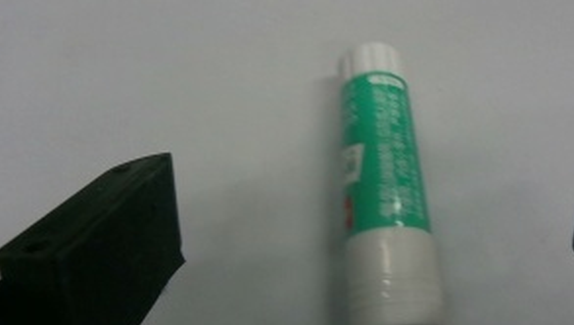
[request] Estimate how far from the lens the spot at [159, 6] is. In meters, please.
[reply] Roughly 0.210 meters
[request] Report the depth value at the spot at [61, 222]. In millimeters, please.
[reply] Roughly 69 millimeters
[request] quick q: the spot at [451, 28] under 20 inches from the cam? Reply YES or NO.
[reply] YES
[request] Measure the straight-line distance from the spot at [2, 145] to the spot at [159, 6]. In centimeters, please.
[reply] Roughly 9.0 centimeters
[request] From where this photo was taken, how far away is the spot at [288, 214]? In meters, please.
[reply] Roughly 0.147 meters
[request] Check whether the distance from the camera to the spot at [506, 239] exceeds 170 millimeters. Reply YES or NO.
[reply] NO
